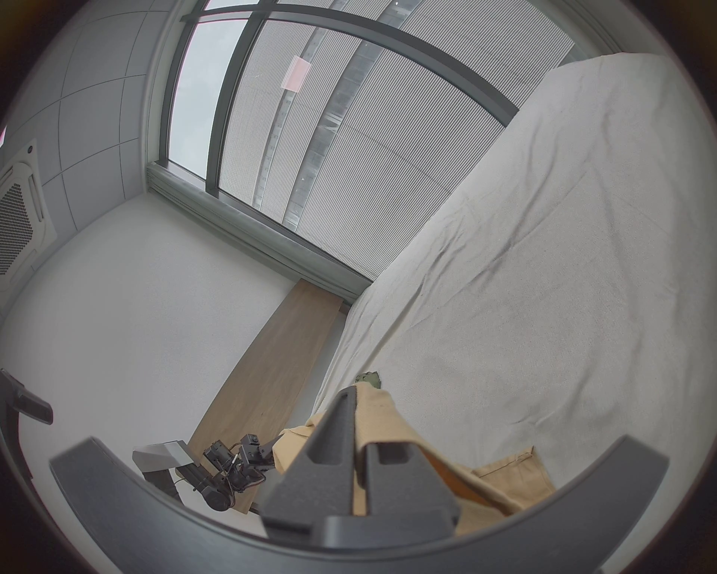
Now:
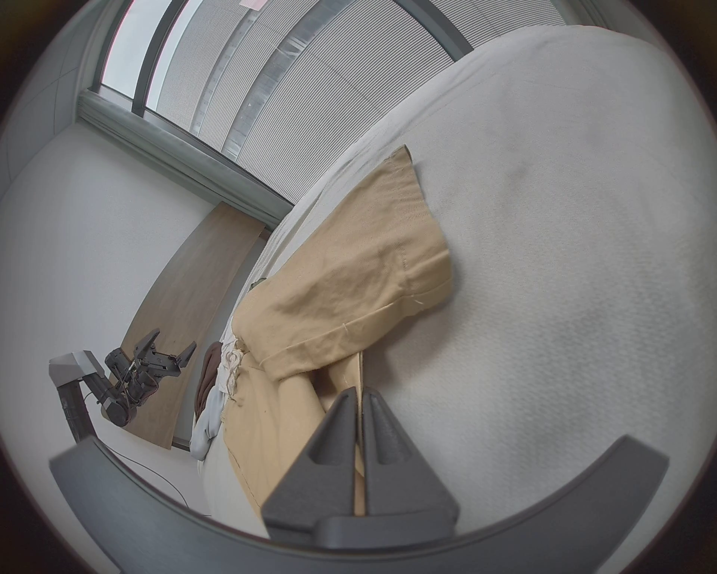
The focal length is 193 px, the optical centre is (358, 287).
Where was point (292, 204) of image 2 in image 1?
[368, 280]
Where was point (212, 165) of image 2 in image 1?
[291, 247]
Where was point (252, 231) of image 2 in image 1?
[332, 306]
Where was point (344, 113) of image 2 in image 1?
[411, 192]
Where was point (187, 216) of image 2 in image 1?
[270, 293]
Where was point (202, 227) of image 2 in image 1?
[285, 304]
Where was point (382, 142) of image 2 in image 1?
[486, 243]
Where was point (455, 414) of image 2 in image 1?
out of view
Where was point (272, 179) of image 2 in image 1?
[347, 257]
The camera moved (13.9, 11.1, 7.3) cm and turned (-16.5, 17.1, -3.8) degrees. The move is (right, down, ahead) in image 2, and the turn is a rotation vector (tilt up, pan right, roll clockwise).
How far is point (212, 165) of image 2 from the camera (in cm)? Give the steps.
Match in image 1: (291, 247)
Lens distortion: too large to triangulate
Depth by eye: about 92.5 cm
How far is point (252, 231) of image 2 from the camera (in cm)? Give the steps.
Match in image 1: (332, 306)
Lens distortion: too large to triangulate
Depth by eye: about 124.9 cm
